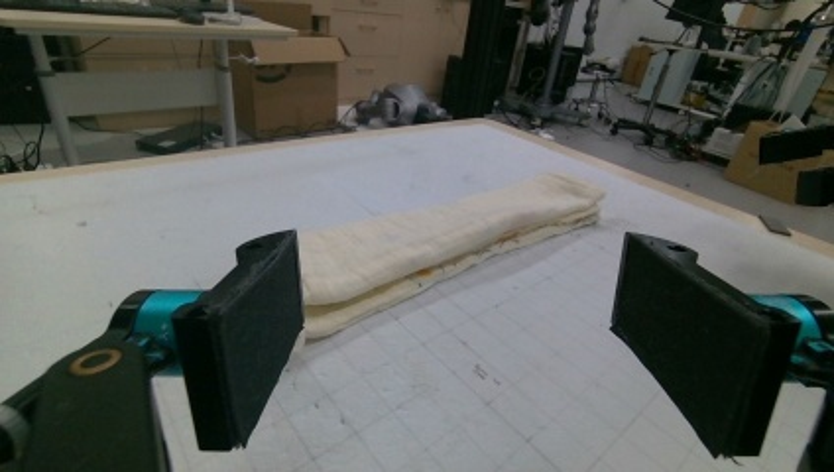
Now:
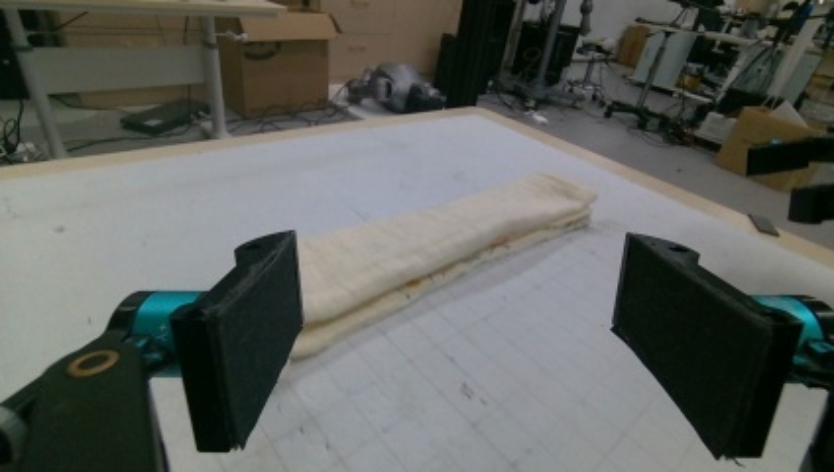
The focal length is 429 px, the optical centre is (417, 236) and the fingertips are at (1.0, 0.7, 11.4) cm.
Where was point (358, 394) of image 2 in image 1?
[373, 373]
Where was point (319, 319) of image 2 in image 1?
[334, 302]
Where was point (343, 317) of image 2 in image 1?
[356, 302]
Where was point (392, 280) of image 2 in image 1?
[404, 267]
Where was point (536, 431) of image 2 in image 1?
[549, 409]
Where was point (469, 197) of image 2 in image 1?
[478, 195]
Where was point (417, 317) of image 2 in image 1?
[430, 304]
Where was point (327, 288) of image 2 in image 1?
[341, 273]
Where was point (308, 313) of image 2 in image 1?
[322, 296]
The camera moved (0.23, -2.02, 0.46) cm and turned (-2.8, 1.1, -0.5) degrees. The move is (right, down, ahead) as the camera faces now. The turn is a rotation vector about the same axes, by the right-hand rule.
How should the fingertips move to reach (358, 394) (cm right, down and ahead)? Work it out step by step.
Same point in image 1: (373, 373)
Lens distortion: small
Without the rotation = (373, 373) rotated by (2.8, -1.1, 0.5) degrees = (364, 350)
Parallax in y = 350 - 394 = -44 px
Pixels from centre = 350 - 236 = 114 px
Depth = (focal length * move down - pixels from centre * move ahead) / parallax = (429 * (-2.02) - 114 * 0.46) / (-44) = (-866.58 - 52.44) / (-44) = -919.02 / (-44) = 20.9 cm
Right of the camera = (x - centre x) * depth / focal length = (358 - 417) * 20.9 / 429 = -2.9 cm
Down from the camera = (y - centre y) * depth / focal length = (394 - 236) * 20.9 / 429 = 7.7 cm
From the fingertips = (right, down, depth) - fingertips = (-2.9, 7.7, 20.9) - (1.0, 0.7, 11.4) = (-3.9, 7.0, 9.5) cm
Between the fingers? no
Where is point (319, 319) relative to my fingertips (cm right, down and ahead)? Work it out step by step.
Same point in image 1: (334, 302)
Lens distortion: small
Without the rotation = (334, 302) rotated by (2.8, -1.1, 0.5) degrees = (325, 280)
Parallax in y = 280 - 319 = -39 px
Pixels from centre = 280 - 236 = 44 px
Depth = (focal length * move down - pixels from centre * move ahead) / parallax = (429 * (-2.02) - 44 * 0.46) / (-39) = (-866.58 - 20.24) / (-39) = -886.82 / (-39) = 22.7 cm
Right of the camera = (x - centre x) * depth / focal length = (319 - 417) * 22.7 / 429 = -5.2 cm
Down from the camera = (y - centre y) * depth / focal length = (319 - 236) * 22.7 / 429 = 4.4 cm
From the fingertips = (right, down, depth) - fingertips = (-5.2, 4.4, 22.7) - (1.0, 0.7, 11.4) = (-6.2, 3.7, 11.3) cm
Between the fingers? no
